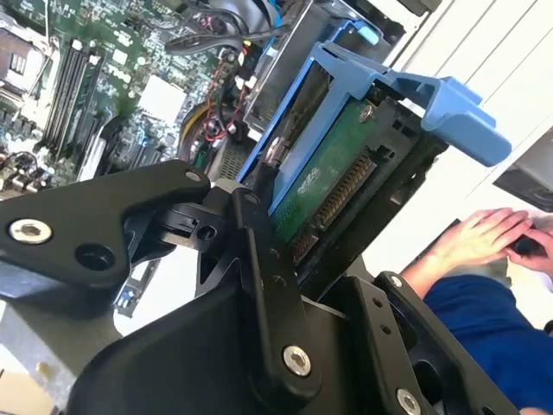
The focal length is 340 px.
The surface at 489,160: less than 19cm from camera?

Yes

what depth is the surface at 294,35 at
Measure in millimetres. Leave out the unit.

259

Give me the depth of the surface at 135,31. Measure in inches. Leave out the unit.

14.6

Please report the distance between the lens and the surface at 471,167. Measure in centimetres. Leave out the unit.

47.0

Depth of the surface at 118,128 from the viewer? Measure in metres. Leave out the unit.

0.410

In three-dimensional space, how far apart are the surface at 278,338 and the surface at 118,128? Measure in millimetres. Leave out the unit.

409

